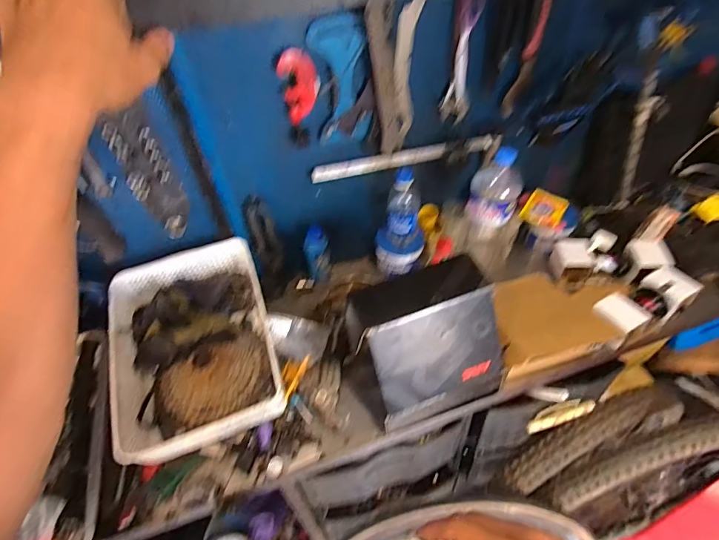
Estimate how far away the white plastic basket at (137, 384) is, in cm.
71.5
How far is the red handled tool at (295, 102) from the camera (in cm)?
67.1
